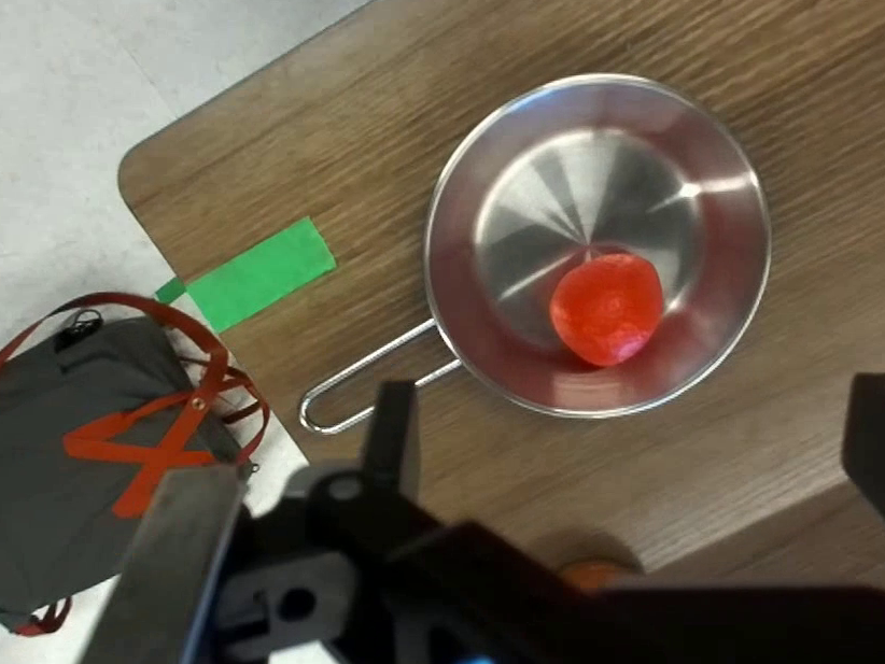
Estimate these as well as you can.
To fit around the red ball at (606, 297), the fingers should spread 4.9 cm.
